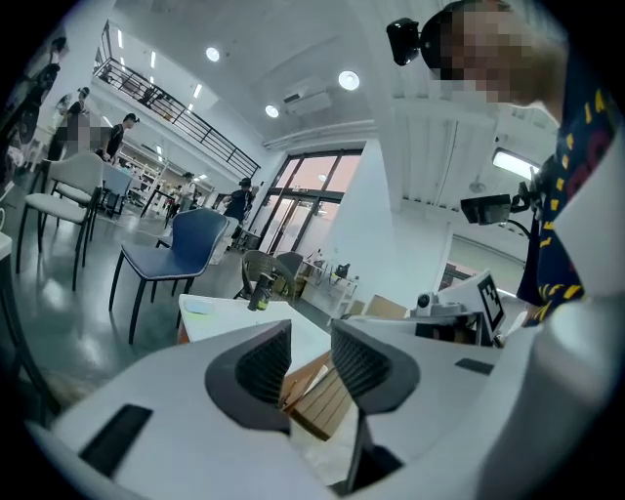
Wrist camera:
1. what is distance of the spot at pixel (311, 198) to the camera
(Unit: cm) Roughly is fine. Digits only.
421
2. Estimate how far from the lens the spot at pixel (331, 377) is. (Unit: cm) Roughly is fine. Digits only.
112
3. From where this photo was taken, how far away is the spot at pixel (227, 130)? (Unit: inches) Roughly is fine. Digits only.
165
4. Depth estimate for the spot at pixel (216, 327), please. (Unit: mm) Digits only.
383
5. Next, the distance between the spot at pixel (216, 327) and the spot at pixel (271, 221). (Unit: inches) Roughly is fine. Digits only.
184
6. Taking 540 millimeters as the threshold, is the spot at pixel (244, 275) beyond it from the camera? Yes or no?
Yes.
